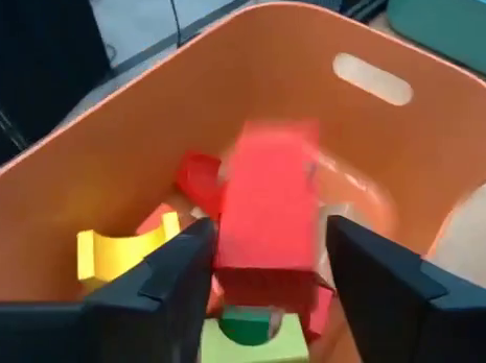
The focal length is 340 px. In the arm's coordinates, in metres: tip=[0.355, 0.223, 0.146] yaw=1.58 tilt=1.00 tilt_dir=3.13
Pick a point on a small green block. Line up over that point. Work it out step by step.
Small green block: pixel (292, 347)
Spot straight below the gripper: (249, 325)
Offset right in the image ~ 0.024 m
Offset up in the image ~ -0.012 m
Image right, in the arm's axes = (cos(yaw), sin(yaw)) = (cos(1.58), sin(1.58)) = (-0.009, 1.000)
Image up, in the arm's axes = (-sin(yaw), cos(yaw)) = (-1.000, -0.009)
Move = offset right * image right + offset up * image up = 0.024 * (-0.009, 1.000) + (-0.012) * (-1.000, -0.009) = (0.012, 0.024) m
Goal = tip + move = (0.355, 0.223) + (0.012, 0.024) = (0.367, 0.247) m
Length of the move = sqrt(0.012**2 + 0.024**2) = 0.027 m
Lined up to begin with (within 0.02 m)? 0.027 >= 0.02, so no
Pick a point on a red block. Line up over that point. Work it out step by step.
Red block: pixel (199, 185)
Spot straight below the gripper: (249, 325)
Offset right in the image ~ -0.035 m
Offset up in the image ~ 0.091 m
Image right, in the arm's axes = (cos(yaw), sin(yaw)) = (cos(1.58), sin(1.58)) = (-0.009, 1.000)
Image up, in the arm's axes = (-sin(yaw), cos(yaw)) = (-1.000, -0.009)
Move = offset right * image right + offset up * image up = -0.035 * (-0.009, 1.000) + 0.091 * (-1.000, -0.009) = (-0.091, -0.036) m
Goal = tip + move = (0.355, 0.223) + (-0.091, -0.036) = (0.264, 0.187) m
Length of the move = sqrt((-0.091)**2 + (-0.036)**2) = 0.098 m
Lined up to begin with (within 0.02 m)? 0.098 >= 0.02, so no
